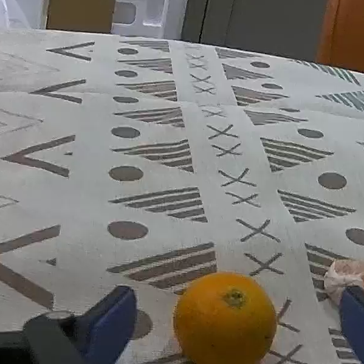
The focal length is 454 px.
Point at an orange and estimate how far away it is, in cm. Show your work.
Location: (225, 322)
Edge pixels: (175, 305), (273, 339)
Span in the image = √((273 - 175)² + (339 - 305)²) = 104 px
True span ≈ 3.8 cm
Depth = focal length × true span / span in the image = 454 × 3.8 / 104 = 16.6 cm
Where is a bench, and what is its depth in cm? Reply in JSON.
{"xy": [3, 158], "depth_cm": 23.4}
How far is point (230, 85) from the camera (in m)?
0.375
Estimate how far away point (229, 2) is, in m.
1.566
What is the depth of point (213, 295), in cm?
15.8
